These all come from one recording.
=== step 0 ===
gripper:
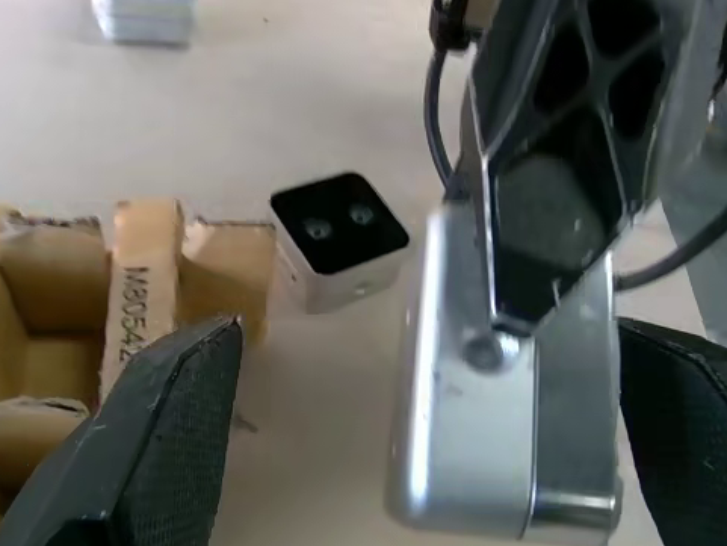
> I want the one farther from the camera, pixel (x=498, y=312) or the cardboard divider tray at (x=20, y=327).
The cardboard divider tray at (x=20, y=327).
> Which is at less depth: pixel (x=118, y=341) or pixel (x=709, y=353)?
Pixel (x=709, y=353).
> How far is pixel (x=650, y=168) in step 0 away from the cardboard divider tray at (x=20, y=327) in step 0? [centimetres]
16.2 centimetres.
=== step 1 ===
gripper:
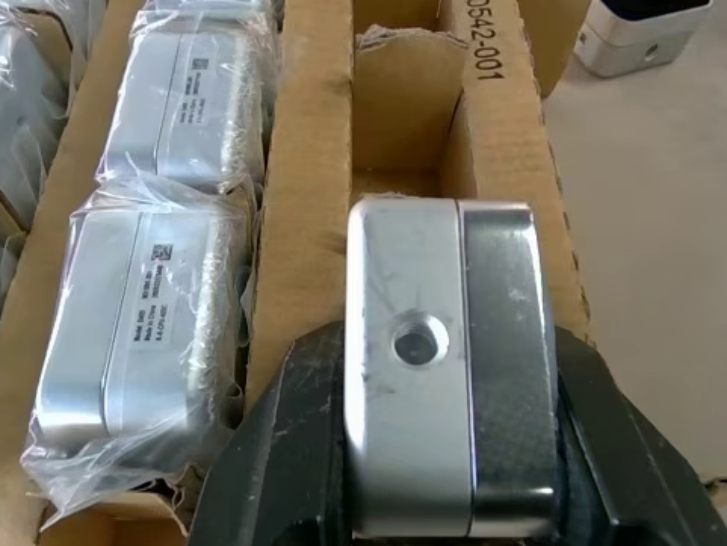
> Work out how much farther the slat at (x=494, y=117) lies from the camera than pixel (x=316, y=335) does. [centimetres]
4.3 centimetres.
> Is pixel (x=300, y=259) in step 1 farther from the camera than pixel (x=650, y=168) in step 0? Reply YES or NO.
YES.
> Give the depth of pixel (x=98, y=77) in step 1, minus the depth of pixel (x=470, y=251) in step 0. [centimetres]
6.1 centimetres.
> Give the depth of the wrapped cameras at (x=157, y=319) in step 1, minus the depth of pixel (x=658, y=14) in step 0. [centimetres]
2.4 centimetres.
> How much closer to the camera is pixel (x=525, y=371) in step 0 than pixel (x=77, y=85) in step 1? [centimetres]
6.3 centimetres.
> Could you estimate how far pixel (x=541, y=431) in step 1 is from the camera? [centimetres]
6.7 centimetres.
